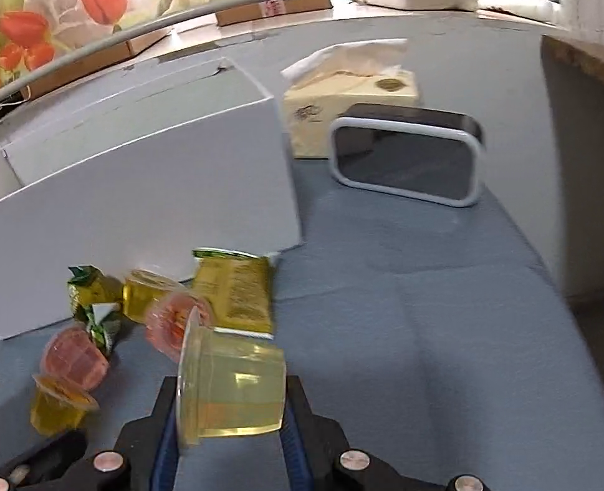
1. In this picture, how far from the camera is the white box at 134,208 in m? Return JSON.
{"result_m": 0.238}
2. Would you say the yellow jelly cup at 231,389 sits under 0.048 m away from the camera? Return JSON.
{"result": false}
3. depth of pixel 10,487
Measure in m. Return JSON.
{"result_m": 0.048}
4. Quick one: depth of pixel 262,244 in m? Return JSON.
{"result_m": 0.290}
